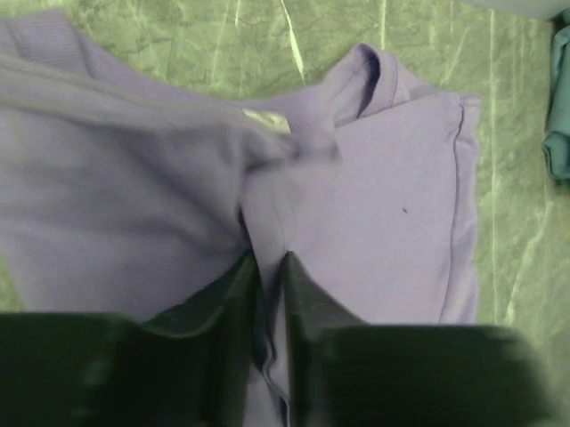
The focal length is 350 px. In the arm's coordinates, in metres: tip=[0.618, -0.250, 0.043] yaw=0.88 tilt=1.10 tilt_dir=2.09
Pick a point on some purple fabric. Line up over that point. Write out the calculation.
Purple fabric: at (131, 173)
Where the gripper would land: (262, 256)
Offset right in the image ≈ -0.056 m
Offset up in the image ≈ 0.030 m
Image right, in the arm's axes = (cos(yaw), sin(yaw)) = (cos(0.88), sin(0.88)) = (0.637, 0.771)
Image up, in the arm's axes = (-sin(yaw), cos(yaw)) = (-0.771, 0.637)
Move = offset right × image right + offset up × image up = -0.056 × (0.637, 0.771) + 0.030 × (-0.771, 0.637) = (-0.059, -0.024) m
New position = tip + move = (0.618, -0.250) + (-0.059, -0.024) = (0.559, -0.274) m
Distance to move = √((-0.059)² + (-0.024)²) = 0.064 m
Already lined up (within 0.02 m)? 0.064 ≥ 0.02, so no
